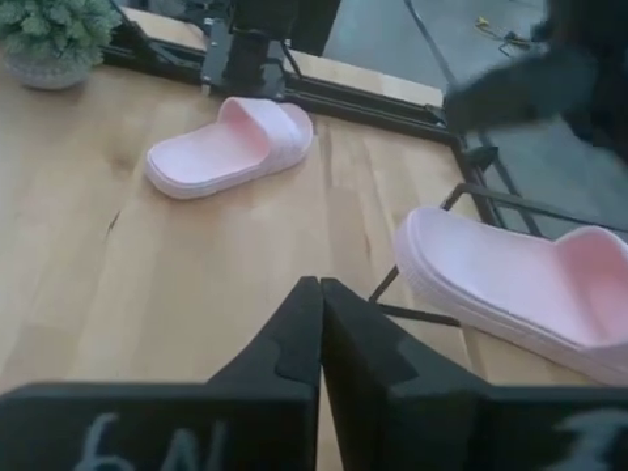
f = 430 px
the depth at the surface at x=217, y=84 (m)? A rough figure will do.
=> 0.60m
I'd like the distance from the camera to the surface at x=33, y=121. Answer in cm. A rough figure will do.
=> 47cm
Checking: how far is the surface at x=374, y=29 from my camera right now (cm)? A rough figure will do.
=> 332cm
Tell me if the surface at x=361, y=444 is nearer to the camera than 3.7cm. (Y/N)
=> N
